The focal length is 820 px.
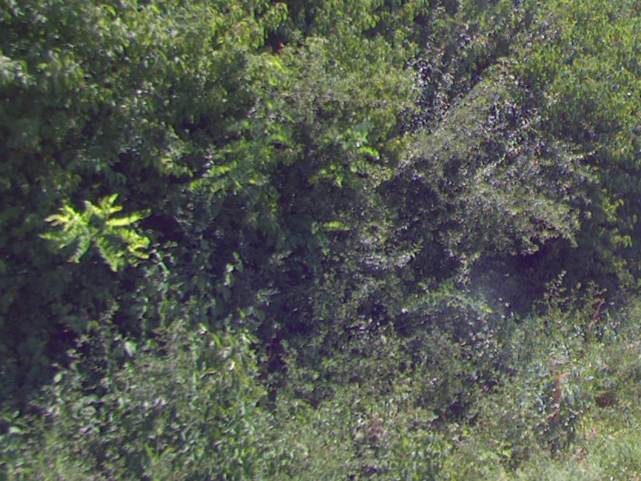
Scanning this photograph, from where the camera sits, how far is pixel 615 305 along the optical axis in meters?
7.60

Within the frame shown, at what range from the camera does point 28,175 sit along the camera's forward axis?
5.44 meters

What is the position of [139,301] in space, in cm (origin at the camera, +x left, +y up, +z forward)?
(111, -36, 555)

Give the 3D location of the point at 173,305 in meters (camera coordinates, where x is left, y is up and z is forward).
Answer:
(0.87, -0.37, 5.30)

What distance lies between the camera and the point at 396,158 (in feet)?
23.9

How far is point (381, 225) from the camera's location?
6.56 metres

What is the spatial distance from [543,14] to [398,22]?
212cm

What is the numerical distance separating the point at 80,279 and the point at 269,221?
1300mm

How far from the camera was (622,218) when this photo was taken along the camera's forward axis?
7831 millimetres

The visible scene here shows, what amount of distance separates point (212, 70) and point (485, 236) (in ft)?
8.10

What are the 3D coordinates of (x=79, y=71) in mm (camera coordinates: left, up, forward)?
(1632, 1134, 6006)

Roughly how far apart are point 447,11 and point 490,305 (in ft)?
10.4

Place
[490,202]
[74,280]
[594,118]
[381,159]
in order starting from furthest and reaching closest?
[594,118] > [381,159] > [490,202] > [74,280]

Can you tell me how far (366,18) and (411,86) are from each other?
1208mm

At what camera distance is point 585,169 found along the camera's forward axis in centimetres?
782

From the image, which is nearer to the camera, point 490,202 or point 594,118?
point 490,202

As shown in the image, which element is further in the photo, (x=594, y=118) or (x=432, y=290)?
(x=594, y=118)

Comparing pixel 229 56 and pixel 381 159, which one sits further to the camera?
pixel 381 159

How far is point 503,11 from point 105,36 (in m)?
4.87

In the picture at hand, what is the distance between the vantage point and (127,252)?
6260mm

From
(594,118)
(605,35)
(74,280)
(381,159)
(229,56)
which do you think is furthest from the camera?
(605,35)

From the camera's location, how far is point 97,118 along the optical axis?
5.68m

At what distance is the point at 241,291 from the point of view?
6.03 metres
